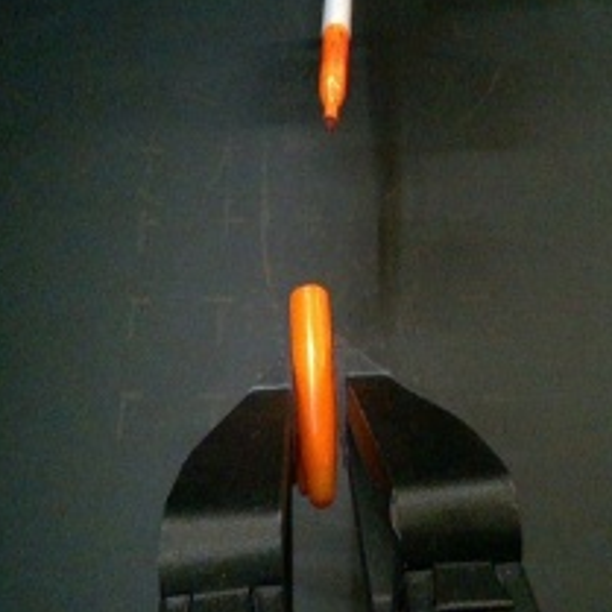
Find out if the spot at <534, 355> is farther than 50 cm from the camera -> No
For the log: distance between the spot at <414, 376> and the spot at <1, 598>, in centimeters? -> About 21.9 cm.
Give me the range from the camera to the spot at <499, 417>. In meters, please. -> Close to 0.228 m.
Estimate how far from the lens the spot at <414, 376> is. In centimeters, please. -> 23.7 cm or so.
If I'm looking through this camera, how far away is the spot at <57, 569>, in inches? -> That's 8.7 in.
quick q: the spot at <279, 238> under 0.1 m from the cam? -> No
